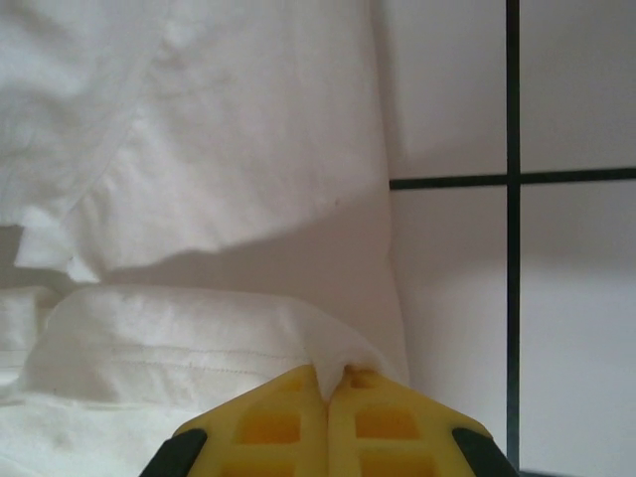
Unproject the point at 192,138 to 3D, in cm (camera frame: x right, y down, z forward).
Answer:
(-4.9, -4.1, 15.3)

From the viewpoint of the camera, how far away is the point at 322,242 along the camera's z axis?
0.472 feet

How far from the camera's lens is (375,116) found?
137 millimetres

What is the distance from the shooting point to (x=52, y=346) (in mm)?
155

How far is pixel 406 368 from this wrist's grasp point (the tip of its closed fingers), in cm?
5.6

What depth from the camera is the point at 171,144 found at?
155 mm

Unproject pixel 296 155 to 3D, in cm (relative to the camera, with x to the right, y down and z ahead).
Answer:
(-0.8, -3.2, 14.4)

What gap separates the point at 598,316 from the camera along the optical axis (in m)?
0.123

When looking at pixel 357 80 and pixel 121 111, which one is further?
pixel 121 111

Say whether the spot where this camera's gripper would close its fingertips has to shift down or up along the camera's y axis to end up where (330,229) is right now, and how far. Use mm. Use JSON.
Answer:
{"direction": "up", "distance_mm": 39}

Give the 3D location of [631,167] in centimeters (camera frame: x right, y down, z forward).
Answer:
(9.5, -2.3, 11.8)

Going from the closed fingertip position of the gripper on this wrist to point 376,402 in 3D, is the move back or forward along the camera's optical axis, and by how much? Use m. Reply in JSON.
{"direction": "back", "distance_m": 0.022}

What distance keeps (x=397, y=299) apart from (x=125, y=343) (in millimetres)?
102

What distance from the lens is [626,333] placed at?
120 millimetres

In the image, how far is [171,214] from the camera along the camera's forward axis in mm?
157

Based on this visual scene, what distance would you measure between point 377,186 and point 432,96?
0.036 meters

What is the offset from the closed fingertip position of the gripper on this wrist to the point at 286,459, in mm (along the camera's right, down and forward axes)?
(-7, -3, -36)

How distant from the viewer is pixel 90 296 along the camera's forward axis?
6.08 inches

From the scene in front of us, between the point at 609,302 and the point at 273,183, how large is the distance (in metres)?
0.118

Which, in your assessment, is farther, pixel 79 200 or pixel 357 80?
pixel 79 200

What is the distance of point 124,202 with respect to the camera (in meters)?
0.162

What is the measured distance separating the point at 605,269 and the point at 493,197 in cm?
4.0

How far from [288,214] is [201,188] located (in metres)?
0.037

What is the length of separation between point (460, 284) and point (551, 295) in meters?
0.028
